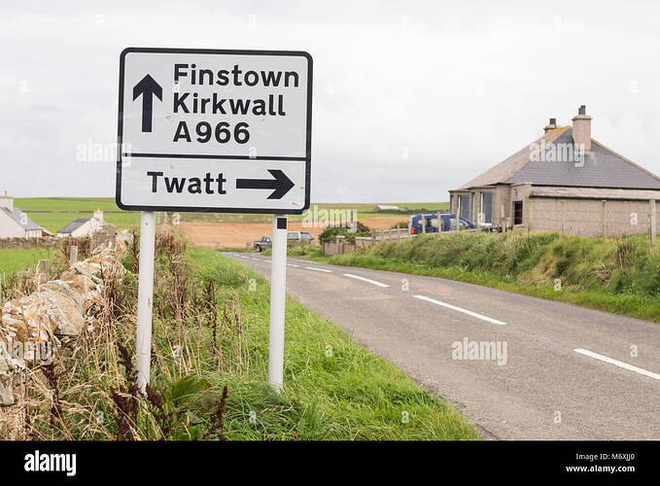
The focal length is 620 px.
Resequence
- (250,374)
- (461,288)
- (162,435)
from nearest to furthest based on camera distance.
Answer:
(162,435) < (250,374) < (461,288)

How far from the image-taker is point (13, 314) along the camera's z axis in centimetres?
534

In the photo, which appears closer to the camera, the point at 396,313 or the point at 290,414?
the point at 290,414

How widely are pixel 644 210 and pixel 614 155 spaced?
18.1 feet

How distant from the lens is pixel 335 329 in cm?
834

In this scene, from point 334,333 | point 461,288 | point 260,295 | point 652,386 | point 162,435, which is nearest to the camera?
point 162,435

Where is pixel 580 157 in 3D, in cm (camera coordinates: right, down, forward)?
(1556, -528, 3859)

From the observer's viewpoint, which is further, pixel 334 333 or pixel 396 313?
pixel 396 313

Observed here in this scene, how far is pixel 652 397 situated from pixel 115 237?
897 centimetres

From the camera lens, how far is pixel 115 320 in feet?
18.1

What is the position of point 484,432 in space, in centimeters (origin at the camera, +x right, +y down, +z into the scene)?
(121, 148, 488)

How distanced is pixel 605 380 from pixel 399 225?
41.5 m

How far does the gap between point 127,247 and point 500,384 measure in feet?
29.2

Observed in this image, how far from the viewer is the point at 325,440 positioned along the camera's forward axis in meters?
3.85

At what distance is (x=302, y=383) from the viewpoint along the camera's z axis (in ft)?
17.7

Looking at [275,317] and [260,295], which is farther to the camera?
[260,295]

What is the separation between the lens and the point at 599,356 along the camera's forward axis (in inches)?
307

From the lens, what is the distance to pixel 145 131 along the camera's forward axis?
169 inches

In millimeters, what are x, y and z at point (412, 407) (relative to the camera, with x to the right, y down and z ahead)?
(644, 1284, 4848)

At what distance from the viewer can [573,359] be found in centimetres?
763

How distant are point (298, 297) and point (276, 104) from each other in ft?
31.1

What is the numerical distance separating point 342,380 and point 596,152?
38120mm

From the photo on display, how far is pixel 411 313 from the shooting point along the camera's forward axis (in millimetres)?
11445
